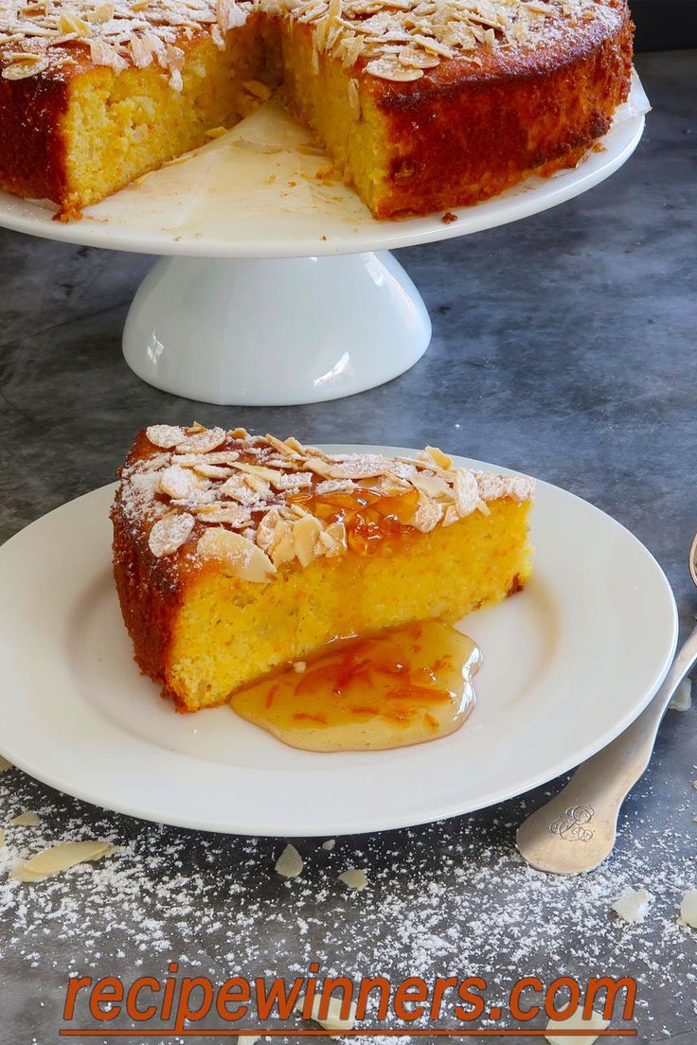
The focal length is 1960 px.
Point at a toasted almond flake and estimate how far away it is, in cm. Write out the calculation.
Pixel: (60, 859)
Opposite edges: (11, 876), (111, 843)
Span in pixels = √((111 - 11)² + (876 - 843)²) = 105 px
Physical span ≈ 2.5 cm
Depth = focal length · physical span / span in pixels = 1960 · 2.5 / 105 = 46.7 cm
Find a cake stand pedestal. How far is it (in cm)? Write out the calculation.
Pixel: (276, 328)
Opposite edges: (123, 334), (428, 320)
Span in pixels = √((428 - 123)² + (334 - 320)²) = 305 px
Physical span ≈ 10.3 cm
Depth = focal length · physical span / span in pixels = 1960 · 10.3 / 305 = 66.2 cm
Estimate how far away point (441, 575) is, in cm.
51.7
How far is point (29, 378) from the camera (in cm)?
68.6
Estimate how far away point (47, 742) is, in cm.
46.8
